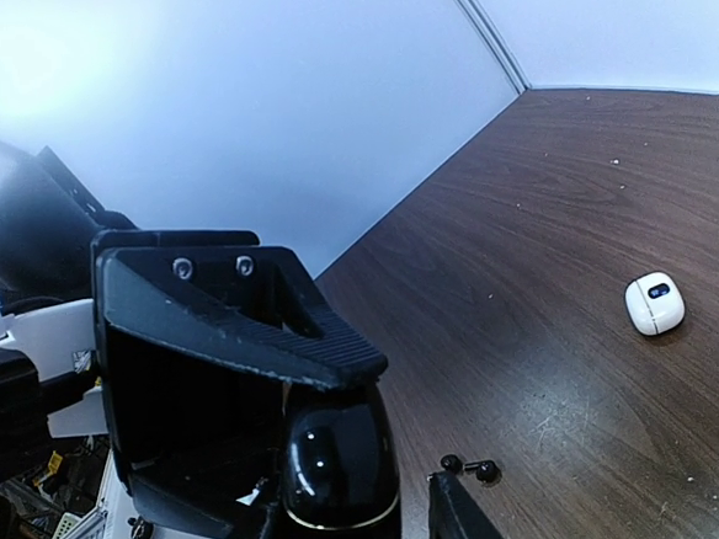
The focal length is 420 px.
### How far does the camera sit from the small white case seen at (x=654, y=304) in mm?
Approx. 265 mm

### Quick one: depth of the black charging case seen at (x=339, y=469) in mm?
Approx. 67 mm

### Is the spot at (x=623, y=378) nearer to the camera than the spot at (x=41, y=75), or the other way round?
The spot at (x=623, y=378)

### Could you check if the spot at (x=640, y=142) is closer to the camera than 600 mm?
Yes

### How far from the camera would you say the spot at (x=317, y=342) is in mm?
Approx. 88 mm

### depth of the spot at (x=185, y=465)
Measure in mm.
Approx. 121 mm

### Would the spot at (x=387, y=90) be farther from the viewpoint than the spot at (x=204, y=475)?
Yes

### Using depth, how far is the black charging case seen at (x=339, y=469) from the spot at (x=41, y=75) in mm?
Approx. 844 mm

